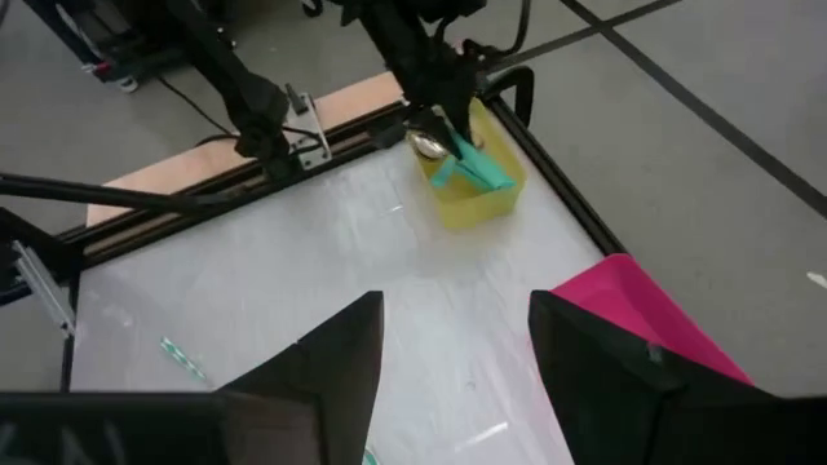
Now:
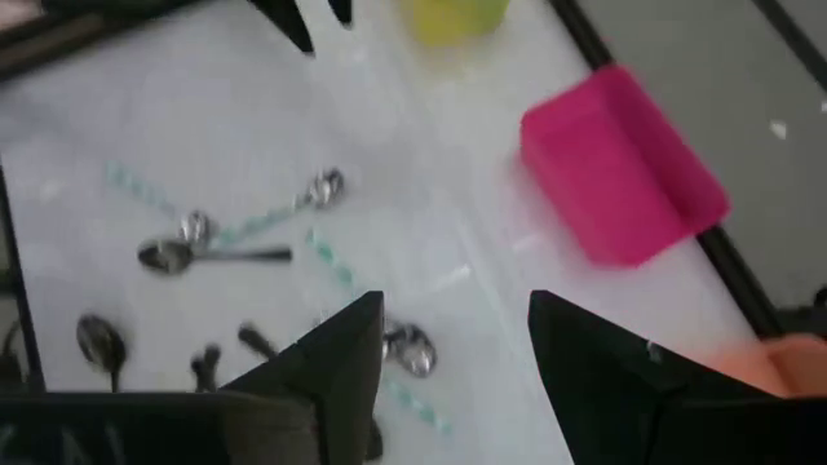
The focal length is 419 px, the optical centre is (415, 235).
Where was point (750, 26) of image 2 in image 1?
[761, 185]
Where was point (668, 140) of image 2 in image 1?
[682, 323]
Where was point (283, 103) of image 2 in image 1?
[322, 283]
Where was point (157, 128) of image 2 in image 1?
[210, 303]
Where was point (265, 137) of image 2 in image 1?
[303, 313]
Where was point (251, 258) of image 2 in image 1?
hidden
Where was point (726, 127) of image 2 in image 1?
[762, 279]
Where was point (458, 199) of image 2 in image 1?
[480, 378]
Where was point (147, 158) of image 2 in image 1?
[198, 331]
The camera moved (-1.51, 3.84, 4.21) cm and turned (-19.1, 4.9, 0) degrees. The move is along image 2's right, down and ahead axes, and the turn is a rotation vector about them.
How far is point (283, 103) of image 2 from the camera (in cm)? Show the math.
Match in image 1: (322, 283)
Lens distortion: small
Corrected for the turn = (322, 283) rotated by (19.1, -4.9, 0) degrees = (281, 141)
Parallax in y = 141 - 103 = 38 px
Pixels from centre = 141 - 235 = -94 px
Depth = (focal length × move down - pixels from centre × move ahead) / parallax = (419 × 3.84 - (-94) × 4.21) / 38 = (1608.96 - (-395.74)) / 38 = 2004.7 / 38 = 52.8 cm
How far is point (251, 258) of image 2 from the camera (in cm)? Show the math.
Match in image 1: hidden, so can't triangulate
Estimated depth ≈ 47.7 cm
